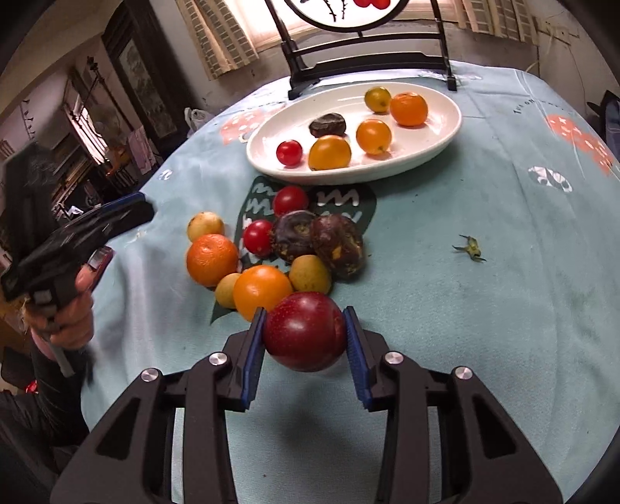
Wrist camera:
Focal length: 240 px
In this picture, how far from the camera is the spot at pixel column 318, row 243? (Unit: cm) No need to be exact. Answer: 14 centimetres
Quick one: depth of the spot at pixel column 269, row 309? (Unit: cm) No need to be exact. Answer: 13 centimetres
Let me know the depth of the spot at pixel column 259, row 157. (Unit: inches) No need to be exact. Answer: 10 inches
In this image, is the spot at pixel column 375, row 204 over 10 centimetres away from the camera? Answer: Yes
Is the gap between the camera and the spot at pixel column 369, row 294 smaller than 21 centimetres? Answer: Yes
